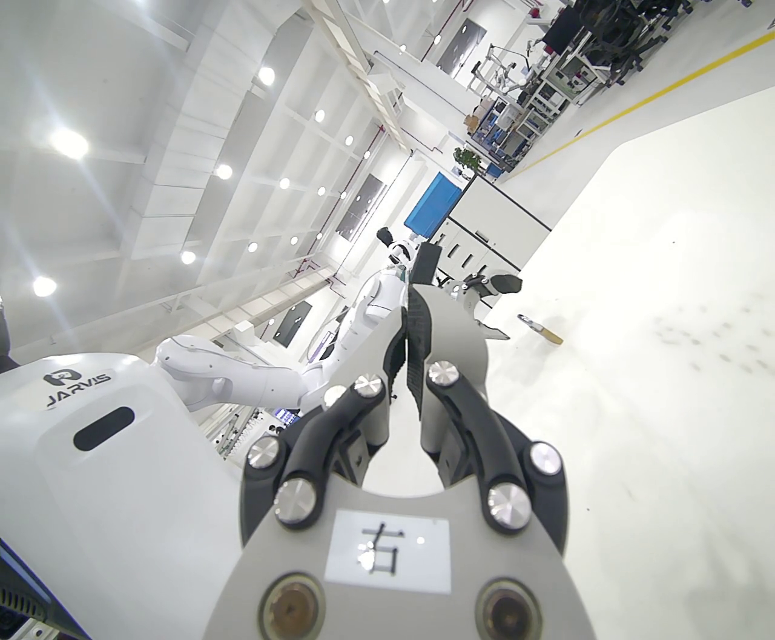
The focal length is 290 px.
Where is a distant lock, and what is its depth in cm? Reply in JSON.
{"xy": [541, 328], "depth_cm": 39.5}
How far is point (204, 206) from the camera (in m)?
3.617
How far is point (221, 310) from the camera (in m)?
4.915
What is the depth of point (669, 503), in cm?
18.1
